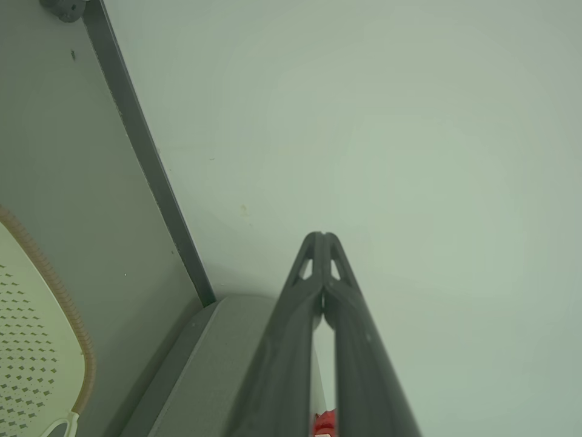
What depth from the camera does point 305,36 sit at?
0.536 metres

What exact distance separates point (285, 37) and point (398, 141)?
285mm

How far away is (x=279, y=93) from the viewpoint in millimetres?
591

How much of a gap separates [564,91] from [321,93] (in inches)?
17.15

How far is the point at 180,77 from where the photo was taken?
61.7 centimetres

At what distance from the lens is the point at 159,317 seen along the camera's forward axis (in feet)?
2.493

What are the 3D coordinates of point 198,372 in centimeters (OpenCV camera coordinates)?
(-19.8, 33.1, 63.5)

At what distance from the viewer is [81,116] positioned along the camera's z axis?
1.931ft

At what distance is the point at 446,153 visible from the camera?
57.3cm

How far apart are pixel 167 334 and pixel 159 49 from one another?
25.97 inches

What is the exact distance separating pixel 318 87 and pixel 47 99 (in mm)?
467

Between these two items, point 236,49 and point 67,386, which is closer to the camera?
point 67,386

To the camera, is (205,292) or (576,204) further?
(205,292)

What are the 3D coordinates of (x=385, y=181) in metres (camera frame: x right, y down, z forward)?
(0.204, -0.079, 0.629)

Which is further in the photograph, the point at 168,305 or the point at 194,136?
the point at 168,305

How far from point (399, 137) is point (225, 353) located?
600mm

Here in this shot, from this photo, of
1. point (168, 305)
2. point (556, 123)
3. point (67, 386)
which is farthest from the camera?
point (168, 305)

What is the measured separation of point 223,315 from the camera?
30.82 inches

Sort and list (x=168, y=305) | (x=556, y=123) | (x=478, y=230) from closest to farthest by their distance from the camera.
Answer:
(x=556, y=123), (x=478, y=230), (x=168, y=305)

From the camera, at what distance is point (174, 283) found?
0.827 metres

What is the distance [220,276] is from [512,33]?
2.760ft

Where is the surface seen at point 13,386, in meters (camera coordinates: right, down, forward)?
(-0.361, 0.219, 0.385)

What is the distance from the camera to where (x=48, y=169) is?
0.520 metres
